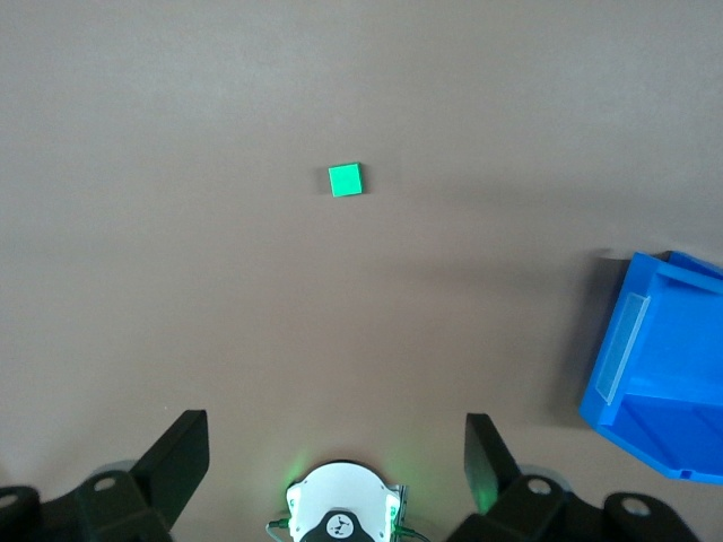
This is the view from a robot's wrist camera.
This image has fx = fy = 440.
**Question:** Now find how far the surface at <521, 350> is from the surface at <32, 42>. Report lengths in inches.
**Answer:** about 29.5 in

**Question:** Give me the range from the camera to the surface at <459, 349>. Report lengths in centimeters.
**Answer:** about 63.6 cm

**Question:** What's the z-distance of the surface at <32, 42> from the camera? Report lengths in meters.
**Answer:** about 0.528 m

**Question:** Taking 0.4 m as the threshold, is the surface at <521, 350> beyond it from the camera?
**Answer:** yes

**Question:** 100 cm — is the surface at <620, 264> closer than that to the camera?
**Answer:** yes

